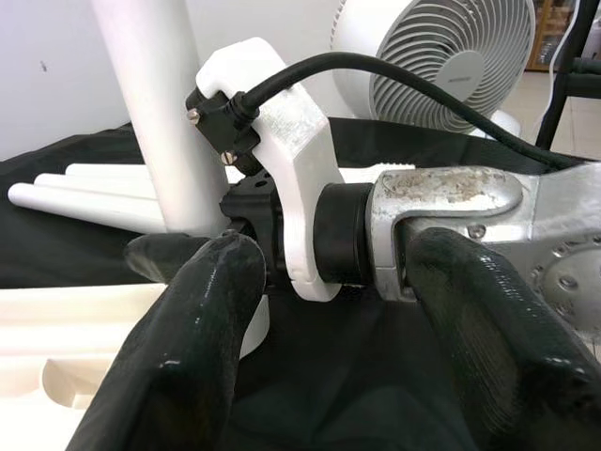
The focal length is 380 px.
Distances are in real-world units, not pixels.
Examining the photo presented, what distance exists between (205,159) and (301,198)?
4.7 cm

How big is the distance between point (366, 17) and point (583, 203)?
42.1cm

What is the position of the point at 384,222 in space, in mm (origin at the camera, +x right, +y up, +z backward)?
(31, 1, -143)

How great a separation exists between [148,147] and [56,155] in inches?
11.64

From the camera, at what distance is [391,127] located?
42.4cm

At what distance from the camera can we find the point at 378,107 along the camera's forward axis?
474 mm

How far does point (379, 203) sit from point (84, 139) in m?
0.386

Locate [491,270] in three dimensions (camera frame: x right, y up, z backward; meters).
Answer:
(0.035, -0.008, -0.070)

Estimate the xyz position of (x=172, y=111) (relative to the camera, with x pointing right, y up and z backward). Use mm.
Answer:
(-51, 45, -150)

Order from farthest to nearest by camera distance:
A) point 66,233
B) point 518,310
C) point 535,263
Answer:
point 66,233, point 535,263, point 518,310

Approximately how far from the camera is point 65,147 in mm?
400

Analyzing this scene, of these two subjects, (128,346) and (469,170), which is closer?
(128,346)

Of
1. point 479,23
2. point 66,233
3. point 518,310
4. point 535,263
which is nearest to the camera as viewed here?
point 518,310

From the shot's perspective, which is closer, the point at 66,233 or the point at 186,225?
the point at 186,225

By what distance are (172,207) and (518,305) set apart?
0.473 ft

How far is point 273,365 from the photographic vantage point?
19.8 centimetres

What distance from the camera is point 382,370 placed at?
0.192m

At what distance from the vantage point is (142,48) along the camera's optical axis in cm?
14.1

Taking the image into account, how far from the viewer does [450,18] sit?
427 millimetres

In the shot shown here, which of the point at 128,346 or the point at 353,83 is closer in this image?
the point at 128,346

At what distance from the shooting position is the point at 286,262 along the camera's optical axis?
0.502ft

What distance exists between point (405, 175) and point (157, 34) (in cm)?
10.8

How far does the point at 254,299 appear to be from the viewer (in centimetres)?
9.1
